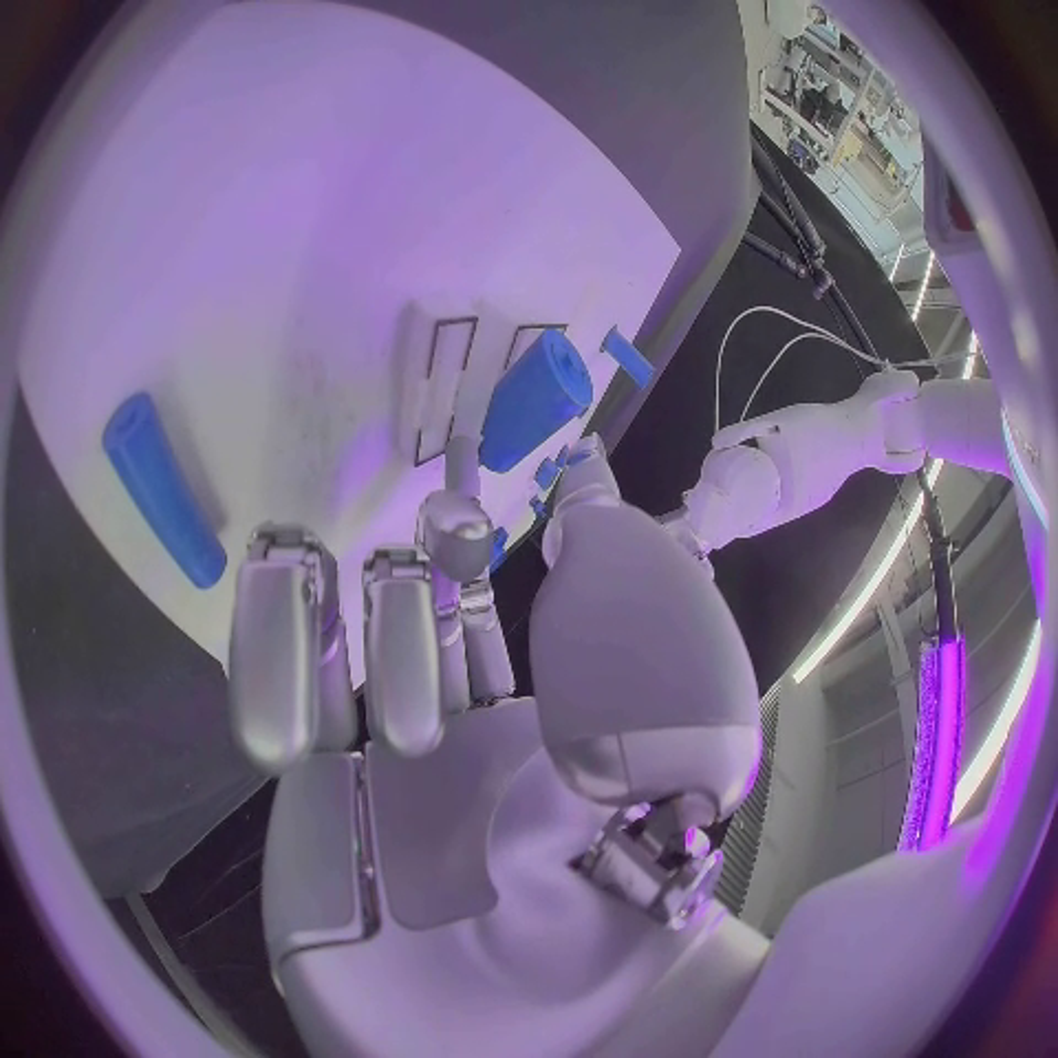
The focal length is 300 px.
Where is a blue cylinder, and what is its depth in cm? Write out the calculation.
Location: (549, 386)
Edge pixels: (503, 380), (554, 431)
Apparent span = sqrt((554 - 503)^2 + (431 - 380)^2) = 72 px
Physical span: about 2.9 cm
Depth = focal length * physical span / apparent span = 300 * 2.9 / 72 = 12.1 cm
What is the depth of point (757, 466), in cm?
25.4
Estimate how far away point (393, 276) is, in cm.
7.1
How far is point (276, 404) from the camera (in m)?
0.07
